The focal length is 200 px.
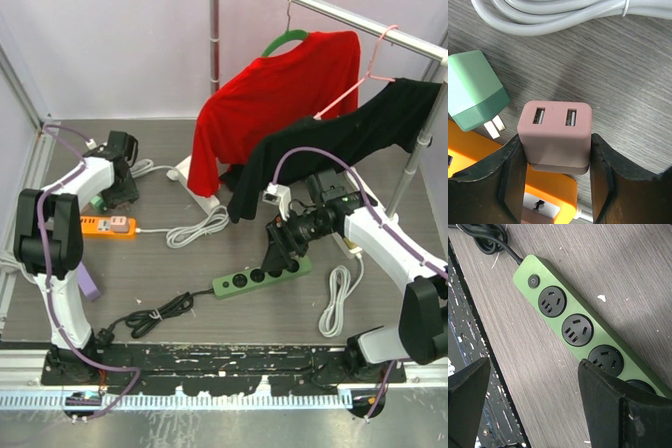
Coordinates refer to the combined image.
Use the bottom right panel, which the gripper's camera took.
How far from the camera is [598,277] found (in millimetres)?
240

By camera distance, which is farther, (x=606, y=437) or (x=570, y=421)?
(x=570, y=421)

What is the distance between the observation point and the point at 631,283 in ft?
0.741

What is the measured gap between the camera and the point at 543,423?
29.3 cm

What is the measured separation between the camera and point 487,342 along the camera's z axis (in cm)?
33.2

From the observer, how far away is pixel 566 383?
271 mm

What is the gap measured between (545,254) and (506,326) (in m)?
0.119

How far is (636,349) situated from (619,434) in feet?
0.542

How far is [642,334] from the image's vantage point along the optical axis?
0.226m

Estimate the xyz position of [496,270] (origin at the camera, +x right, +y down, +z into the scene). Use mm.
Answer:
(-98, -101, 303)

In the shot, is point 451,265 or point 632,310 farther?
point 451,265

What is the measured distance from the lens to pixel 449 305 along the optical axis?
0.360m

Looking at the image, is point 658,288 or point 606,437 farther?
point 658,288

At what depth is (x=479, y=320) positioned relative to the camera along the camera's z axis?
339 mm

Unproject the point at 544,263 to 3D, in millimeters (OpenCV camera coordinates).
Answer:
(-19, -87, 242)

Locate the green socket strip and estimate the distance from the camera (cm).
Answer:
(574, 327), 22.5 cm

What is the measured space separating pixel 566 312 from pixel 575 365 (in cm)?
7.3

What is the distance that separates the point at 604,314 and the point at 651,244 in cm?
8.3
